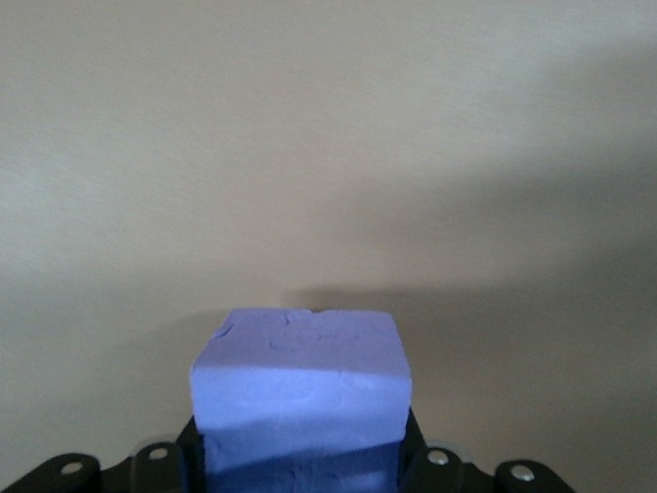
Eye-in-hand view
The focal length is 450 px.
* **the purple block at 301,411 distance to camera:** 4.7 in.
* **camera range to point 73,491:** 3.9 in.
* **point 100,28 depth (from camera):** 7.7 in.
